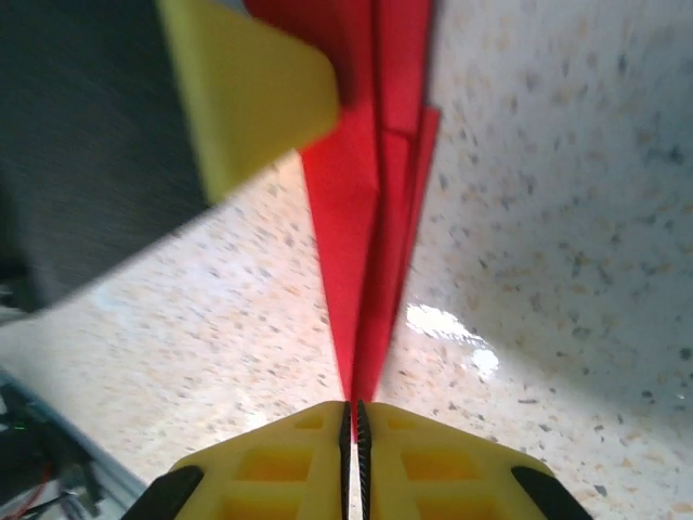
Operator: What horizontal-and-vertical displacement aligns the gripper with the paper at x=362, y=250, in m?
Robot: right: 0.002, up: 0.025
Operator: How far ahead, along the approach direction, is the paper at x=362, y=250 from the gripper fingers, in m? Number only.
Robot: 0.036
